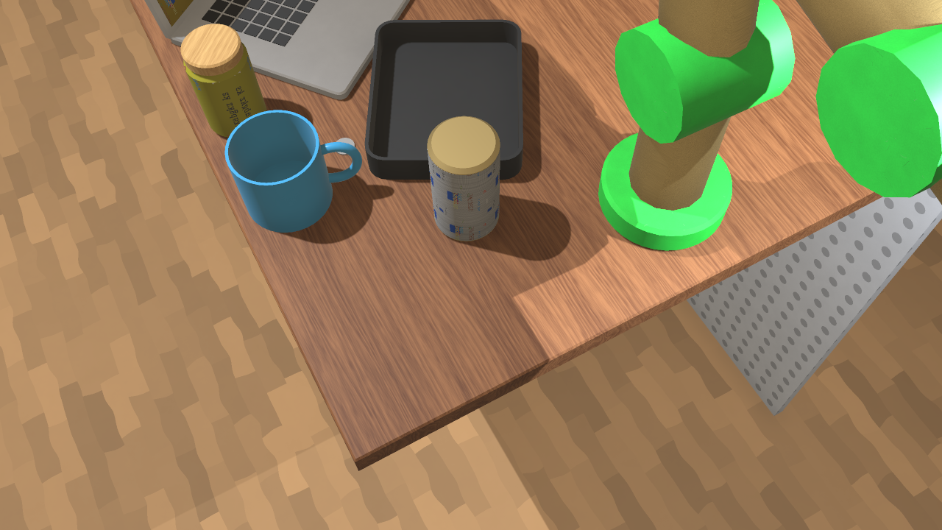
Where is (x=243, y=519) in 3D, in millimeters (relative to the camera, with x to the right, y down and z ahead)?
(-418, 467, 1609)

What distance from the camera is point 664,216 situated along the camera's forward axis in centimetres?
84.7

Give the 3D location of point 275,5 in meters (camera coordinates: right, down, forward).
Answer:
(-0.229, -0.305, 1.028)

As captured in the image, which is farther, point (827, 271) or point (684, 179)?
point (827, 271)

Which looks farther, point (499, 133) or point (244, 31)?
point (244, 31)

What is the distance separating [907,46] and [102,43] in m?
2.118

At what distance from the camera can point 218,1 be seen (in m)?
1.033

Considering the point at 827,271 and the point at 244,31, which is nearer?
the point at 244,31

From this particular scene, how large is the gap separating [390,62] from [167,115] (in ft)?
4.151

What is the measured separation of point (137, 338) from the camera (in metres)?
1.795

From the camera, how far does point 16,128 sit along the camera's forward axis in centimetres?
207.3

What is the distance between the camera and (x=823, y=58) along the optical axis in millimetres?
989

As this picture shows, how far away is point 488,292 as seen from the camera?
849mm

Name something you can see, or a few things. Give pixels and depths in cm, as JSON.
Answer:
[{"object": "tray", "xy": [441, 88], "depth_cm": 97.4}, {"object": "mug", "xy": [279, 159], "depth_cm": 92.1}]

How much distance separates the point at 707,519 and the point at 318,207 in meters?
1.058

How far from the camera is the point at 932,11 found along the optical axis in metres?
0.505

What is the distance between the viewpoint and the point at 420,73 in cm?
98.5

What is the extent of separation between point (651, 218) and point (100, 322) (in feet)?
4.466
